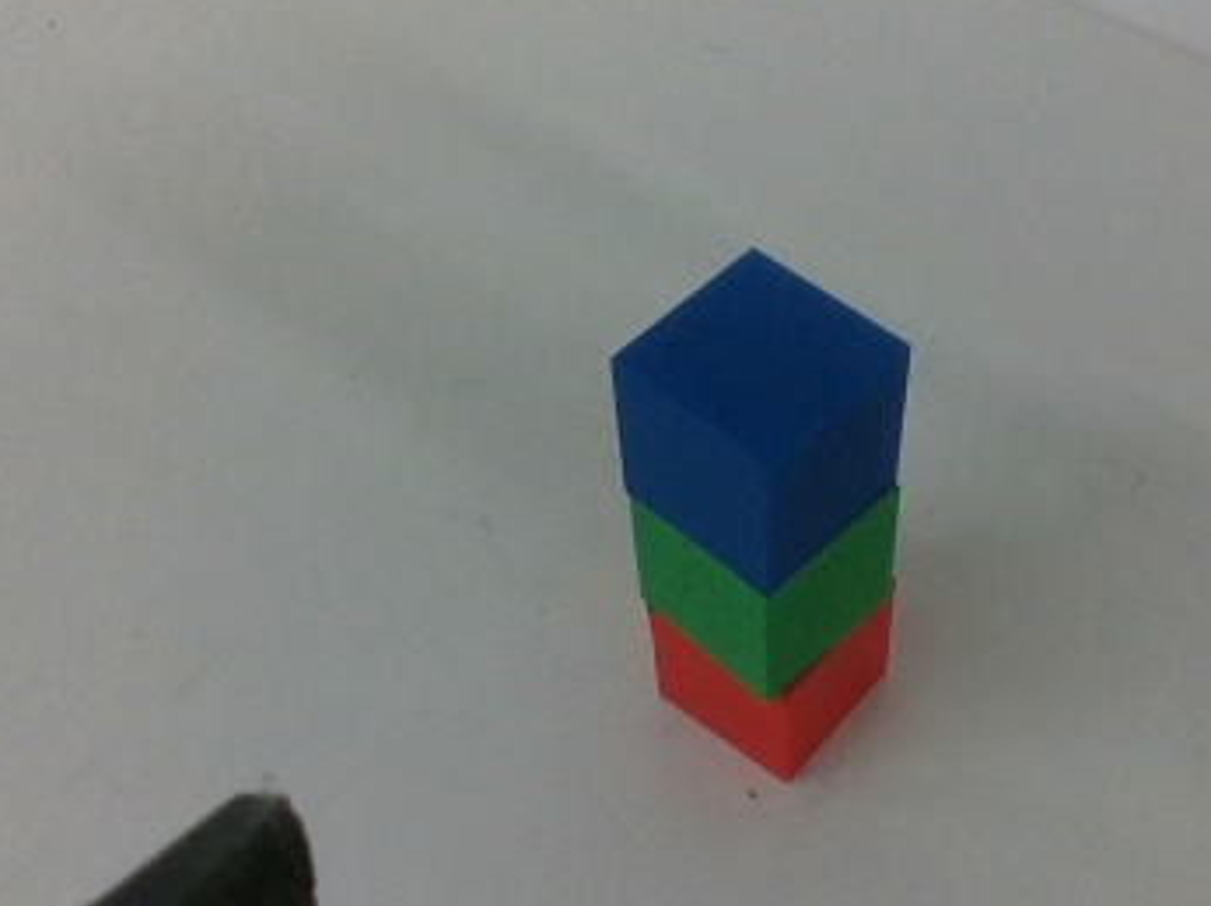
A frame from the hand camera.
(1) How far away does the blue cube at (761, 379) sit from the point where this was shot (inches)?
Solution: Maybe 13.9 inches.
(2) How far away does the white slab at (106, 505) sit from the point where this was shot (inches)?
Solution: Maybe 20.6 inches.
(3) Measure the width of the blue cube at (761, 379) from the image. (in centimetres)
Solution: Around 7.0 centimetres, I'd say.
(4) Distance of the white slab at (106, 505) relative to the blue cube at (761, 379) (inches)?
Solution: 10.6 inches or so.
